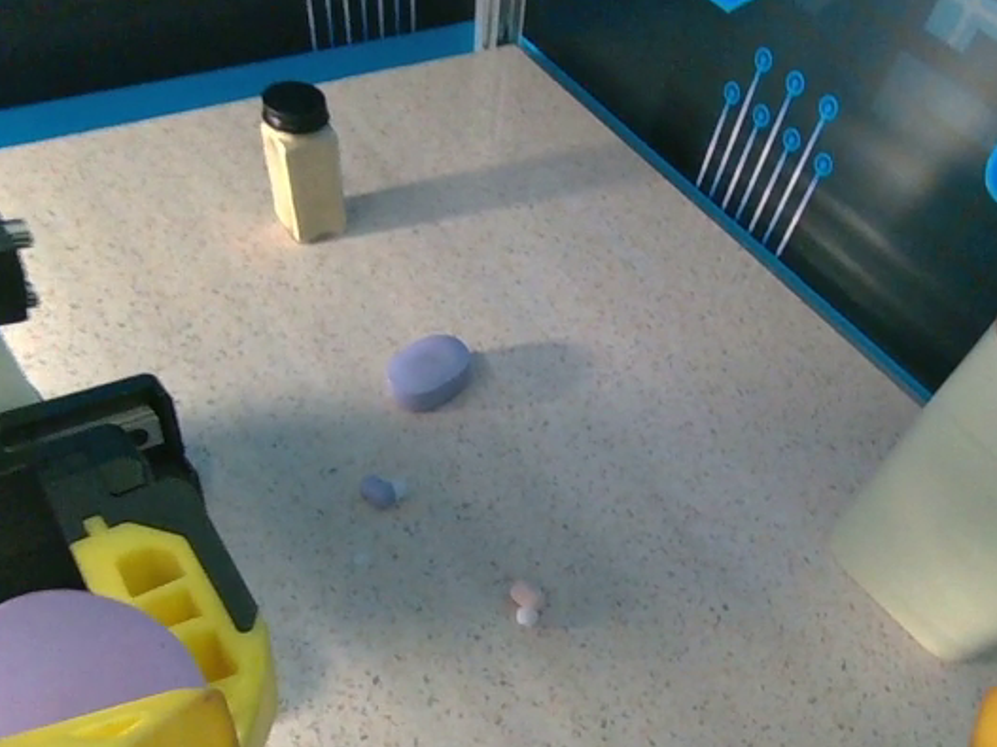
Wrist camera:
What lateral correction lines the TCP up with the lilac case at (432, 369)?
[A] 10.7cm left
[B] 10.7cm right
[A] 10.7cm left
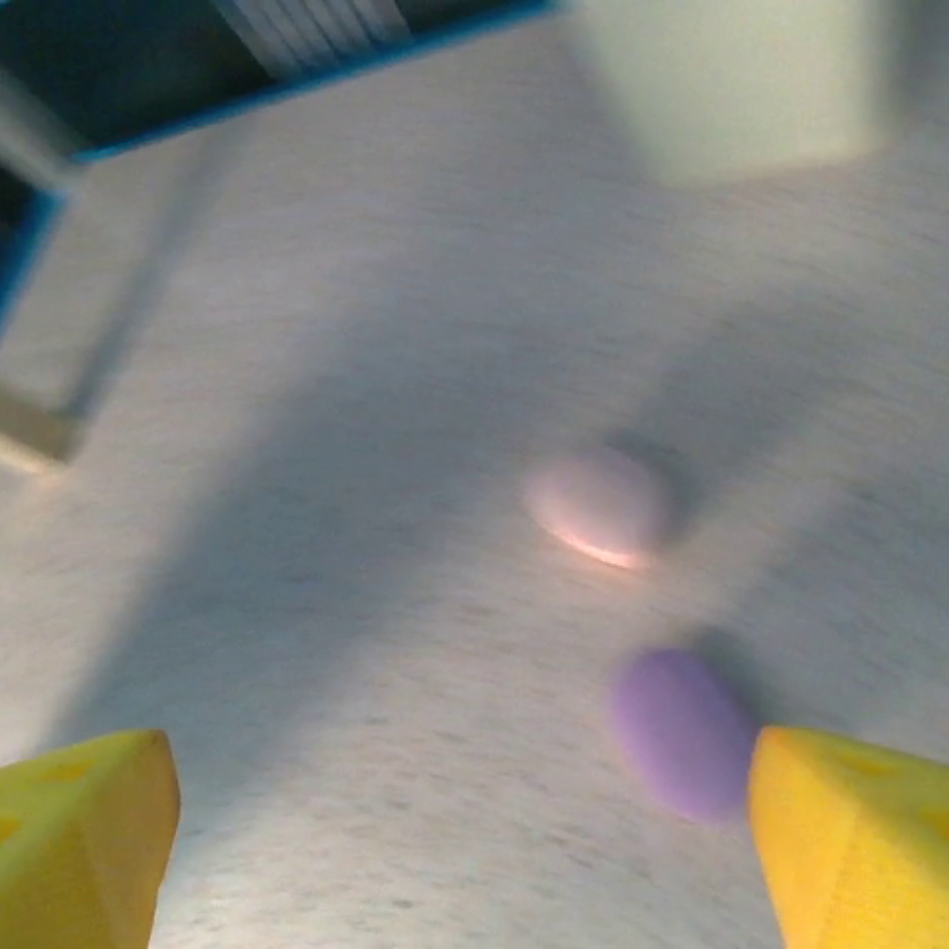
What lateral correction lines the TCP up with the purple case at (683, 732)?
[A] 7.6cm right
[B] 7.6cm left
[A] 7.6cm right
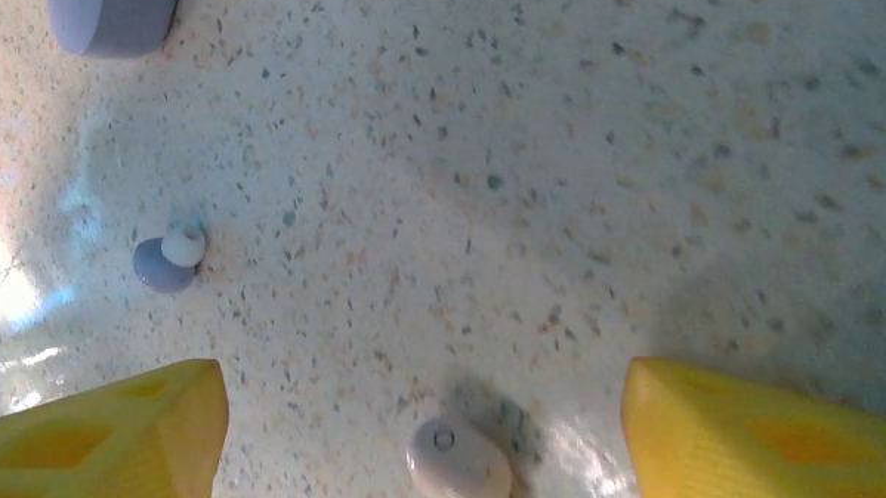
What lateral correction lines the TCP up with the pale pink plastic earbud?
0.7cm right
